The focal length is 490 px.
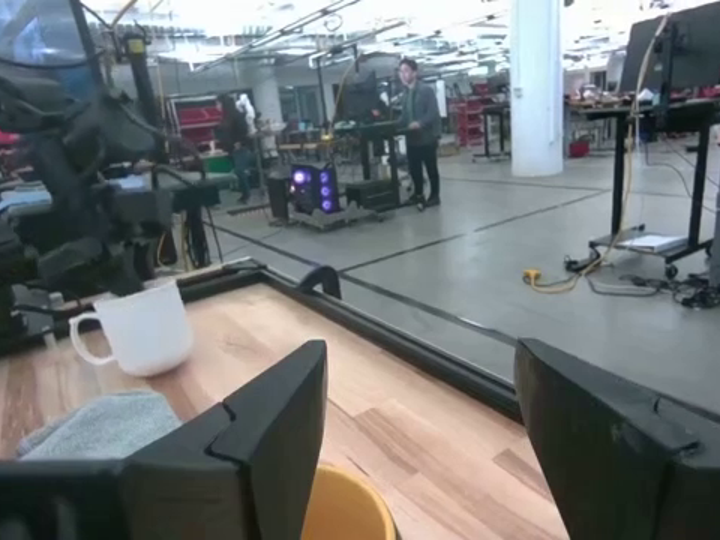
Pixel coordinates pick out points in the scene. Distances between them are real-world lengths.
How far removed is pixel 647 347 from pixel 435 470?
225.9 cm

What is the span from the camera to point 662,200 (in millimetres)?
4175

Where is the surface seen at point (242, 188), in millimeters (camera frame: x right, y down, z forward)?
(-1341, -934, 5602)

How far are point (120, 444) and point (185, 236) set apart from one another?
3.981 feet

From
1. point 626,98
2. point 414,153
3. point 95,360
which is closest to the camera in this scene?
point 95,360

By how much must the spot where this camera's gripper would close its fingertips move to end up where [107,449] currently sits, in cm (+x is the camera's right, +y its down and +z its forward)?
(-20.9, 11.9, 26.9)

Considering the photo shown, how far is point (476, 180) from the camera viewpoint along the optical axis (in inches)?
249.42

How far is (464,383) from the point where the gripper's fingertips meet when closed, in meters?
0.35

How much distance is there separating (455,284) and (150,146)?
9.523ft

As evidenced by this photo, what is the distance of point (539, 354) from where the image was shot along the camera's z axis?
0.09m

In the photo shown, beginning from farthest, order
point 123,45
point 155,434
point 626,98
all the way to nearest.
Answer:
point 626,98 → point 123,45 → point 155,434

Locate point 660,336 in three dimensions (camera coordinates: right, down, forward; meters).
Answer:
(1.442, 0.320, 2.274)

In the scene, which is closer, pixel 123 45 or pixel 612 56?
pixel 123 45

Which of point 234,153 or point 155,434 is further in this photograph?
point 234,153

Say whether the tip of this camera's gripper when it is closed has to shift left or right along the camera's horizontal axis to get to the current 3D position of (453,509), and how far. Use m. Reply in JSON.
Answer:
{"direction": "right", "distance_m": 0.047}

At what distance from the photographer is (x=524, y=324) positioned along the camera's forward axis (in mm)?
2579

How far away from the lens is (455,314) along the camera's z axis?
2.80m

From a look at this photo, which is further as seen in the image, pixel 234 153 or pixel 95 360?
pixel 234 153

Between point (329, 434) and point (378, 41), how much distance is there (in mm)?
6232

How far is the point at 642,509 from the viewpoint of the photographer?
0.208 ft

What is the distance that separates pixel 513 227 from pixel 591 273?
1381mm

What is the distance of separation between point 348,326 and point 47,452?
330 millimetres

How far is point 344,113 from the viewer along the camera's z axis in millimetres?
5174

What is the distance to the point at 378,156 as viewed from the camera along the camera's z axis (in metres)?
5.25

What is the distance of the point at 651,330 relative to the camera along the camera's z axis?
7.701 feet

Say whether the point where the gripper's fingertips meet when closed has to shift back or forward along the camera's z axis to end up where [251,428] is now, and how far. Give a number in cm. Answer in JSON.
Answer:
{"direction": "back", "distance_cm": 4.2}

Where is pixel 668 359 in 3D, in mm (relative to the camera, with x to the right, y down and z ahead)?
(1355, 392, 2083)
